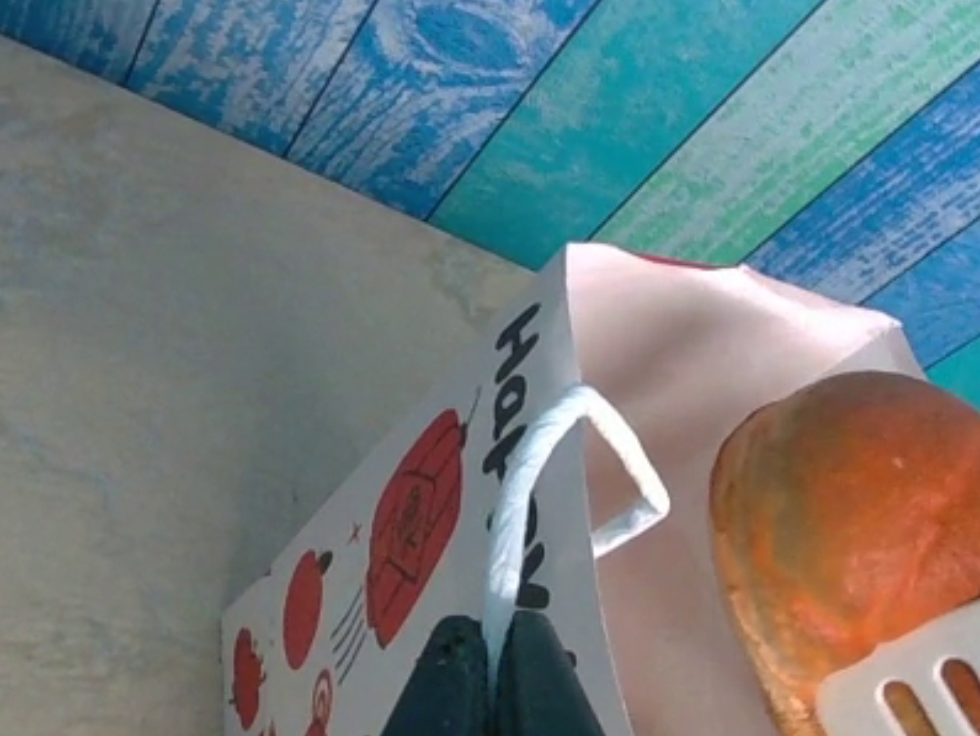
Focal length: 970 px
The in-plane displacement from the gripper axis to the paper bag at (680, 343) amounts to 4.9 centimeters to the right and 4.2 centimeters down.
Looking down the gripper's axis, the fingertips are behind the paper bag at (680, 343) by 14.9 centimeters.
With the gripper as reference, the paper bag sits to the right.
